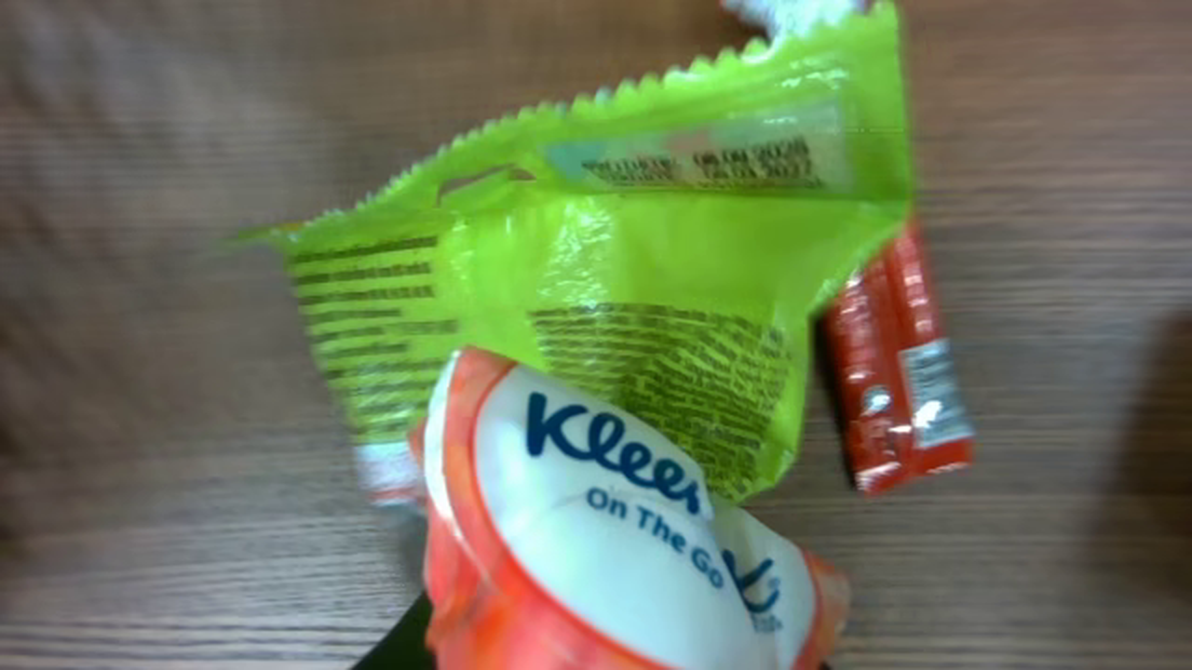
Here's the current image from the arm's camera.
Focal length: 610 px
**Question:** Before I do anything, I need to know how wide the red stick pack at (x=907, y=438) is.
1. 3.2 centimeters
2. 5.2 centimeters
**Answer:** 1.

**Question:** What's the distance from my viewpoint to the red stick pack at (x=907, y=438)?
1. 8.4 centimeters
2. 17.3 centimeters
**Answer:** 2.

